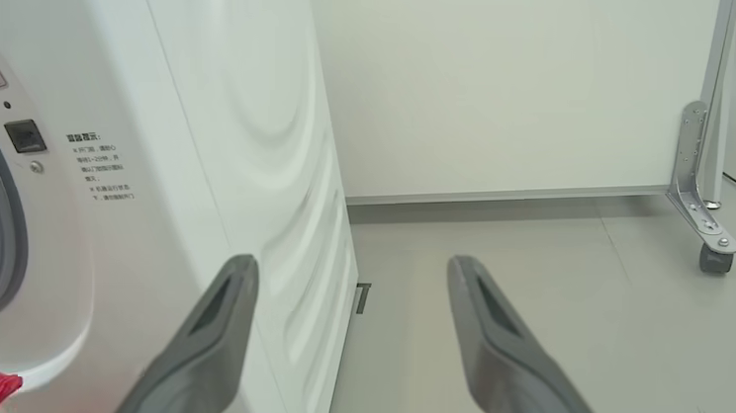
Input: From the camera, how far is point (178, 80) (centimetres)? Round it. Just the number.
Output: 34
Input: Point (648, 232) and point (74, 280): which of them is farther from the lens?
Output: point (648, 232)
Input: distance from camera to point (478, 337) (centimetres)? Round it. Just the number.
Output: 9
Input: which one is more distant point (612, 251) or point (77, 281)
Output: point (612, 251)
Input: Work out how far point (360, 167) is from the camera's viewpoint. Give it in centimetres. Round it. Just the number.
Output: 104
Input: Work out how far point (77, 281) is from point (478, 337). Give it in centimetres. Round it. Just the number.
Output: 38
Input: If you measured straight from point (360, 167) to point (648, 232) with a ruler, what would you get (centimetres)? Round it. Just the number.
Output: 59
